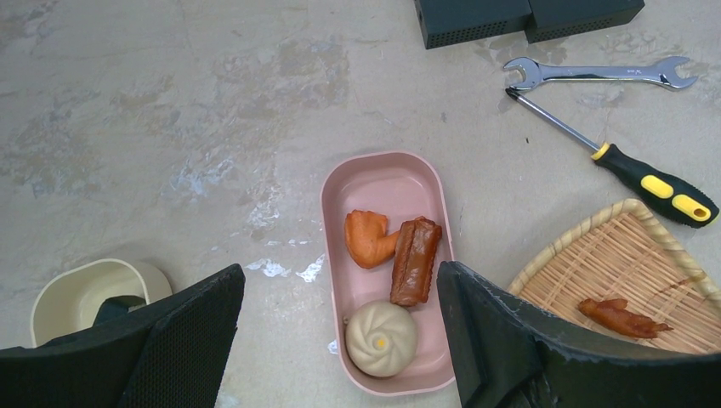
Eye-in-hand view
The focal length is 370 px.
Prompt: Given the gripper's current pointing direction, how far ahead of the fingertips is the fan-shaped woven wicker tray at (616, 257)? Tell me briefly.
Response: 8cm along the approach axis.

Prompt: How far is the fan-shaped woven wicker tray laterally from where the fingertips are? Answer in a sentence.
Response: It comes to 21cm to the right.

